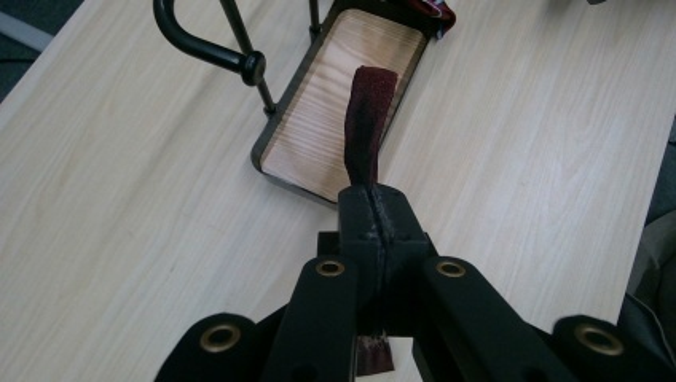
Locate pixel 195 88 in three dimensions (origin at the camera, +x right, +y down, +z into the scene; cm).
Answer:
(-14.4, -10.4, 34.8)

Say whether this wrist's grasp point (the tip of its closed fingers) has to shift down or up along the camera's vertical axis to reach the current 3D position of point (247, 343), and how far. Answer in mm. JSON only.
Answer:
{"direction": "down", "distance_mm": 18}

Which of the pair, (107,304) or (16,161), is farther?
(16,161)

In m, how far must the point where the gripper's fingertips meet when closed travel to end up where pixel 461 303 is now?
0.053

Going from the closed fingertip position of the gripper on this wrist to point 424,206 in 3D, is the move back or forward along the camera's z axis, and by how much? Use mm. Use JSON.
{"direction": "forward", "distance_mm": 189}

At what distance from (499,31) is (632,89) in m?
0.133

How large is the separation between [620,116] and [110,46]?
0.513 metres

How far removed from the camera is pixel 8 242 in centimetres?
31.4

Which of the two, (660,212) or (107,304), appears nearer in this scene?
(107,304)

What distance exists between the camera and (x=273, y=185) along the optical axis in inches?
12.39

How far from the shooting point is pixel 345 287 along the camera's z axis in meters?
0.069

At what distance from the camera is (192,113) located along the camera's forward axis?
1.115 ft

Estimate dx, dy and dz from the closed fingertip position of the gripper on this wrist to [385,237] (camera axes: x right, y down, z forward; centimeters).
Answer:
(0.2, 0.4, -2.7)

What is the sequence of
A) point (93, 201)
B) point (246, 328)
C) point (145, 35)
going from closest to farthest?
1. point (246, 328)
2. point (93, 201)
3. point (145, 35)

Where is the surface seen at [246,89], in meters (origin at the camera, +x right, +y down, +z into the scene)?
(-0.092, -0.101, 0.344)

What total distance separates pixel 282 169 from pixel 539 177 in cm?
22.7

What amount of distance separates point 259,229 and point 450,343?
0.258 meters

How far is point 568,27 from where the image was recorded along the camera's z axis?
1.130 feet

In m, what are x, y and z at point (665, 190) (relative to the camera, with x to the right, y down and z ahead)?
(0.369, -0.001, 0.387)

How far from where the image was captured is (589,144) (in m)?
0.309

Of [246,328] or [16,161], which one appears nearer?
[246,328]

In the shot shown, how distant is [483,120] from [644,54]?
171 millimetres

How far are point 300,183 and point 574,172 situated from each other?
0.242m

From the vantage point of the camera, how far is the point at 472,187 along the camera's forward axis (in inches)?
12.01

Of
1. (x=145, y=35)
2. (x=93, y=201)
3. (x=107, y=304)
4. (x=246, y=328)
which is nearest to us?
(x=246, y=328)

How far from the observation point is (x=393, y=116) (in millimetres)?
324

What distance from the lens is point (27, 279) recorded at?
304mm
